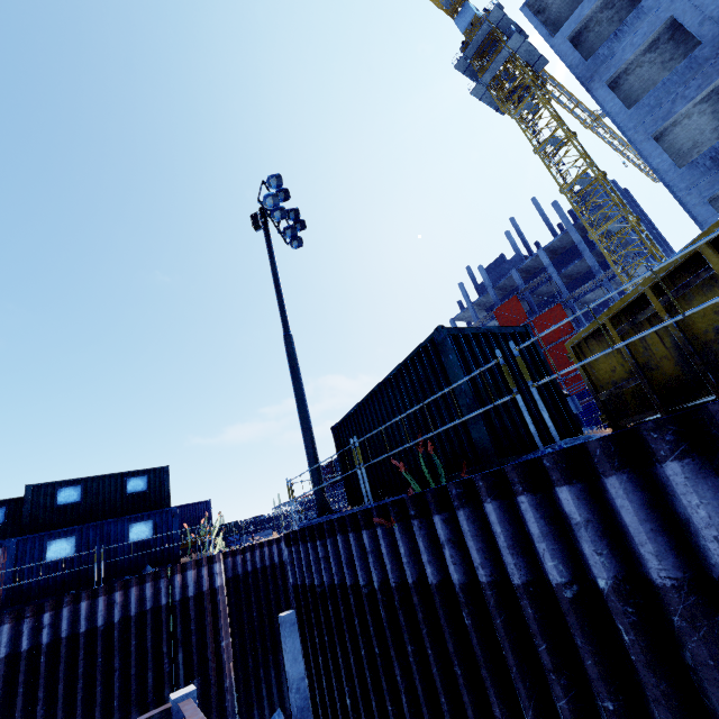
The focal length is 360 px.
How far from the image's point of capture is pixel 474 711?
4641mm

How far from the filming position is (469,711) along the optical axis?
4680 mm

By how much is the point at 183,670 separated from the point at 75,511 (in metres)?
9.44

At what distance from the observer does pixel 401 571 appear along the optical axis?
5973 mm

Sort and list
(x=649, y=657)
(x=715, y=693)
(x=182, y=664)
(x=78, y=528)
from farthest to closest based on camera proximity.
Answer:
(x=78, y=528)
(x=182, y=664)
(x=649, y=657)
(x=715, y=693)

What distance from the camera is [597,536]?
11.6 ft

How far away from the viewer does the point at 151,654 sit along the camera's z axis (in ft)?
43.1

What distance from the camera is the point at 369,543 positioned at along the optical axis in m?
6.55

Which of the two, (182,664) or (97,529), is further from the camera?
(97,529)

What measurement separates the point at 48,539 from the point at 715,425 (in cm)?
2103

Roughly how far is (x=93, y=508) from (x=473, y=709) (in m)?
20.2

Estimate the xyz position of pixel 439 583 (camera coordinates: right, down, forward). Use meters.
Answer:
(1.16, 3.24, 5.20)

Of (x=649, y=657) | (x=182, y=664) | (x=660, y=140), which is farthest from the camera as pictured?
(x=660, y=140)

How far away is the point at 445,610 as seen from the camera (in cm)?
507

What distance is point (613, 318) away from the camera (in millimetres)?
5273

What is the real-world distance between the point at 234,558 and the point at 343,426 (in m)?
14.0

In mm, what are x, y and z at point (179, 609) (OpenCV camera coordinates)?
(-7085, 9821, 14125)

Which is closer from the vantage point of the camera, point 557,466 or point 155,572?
point 557,466

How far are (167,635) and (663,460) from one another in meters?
17.4

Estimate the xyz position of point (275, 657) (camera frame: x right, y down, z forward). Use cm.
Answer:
(-427, 1522, 1834)

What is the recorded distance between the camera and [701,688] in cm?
293

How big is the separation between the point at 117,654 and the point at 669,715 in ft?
54.3

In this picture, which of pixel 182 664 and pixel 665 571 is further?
pixel 182 664
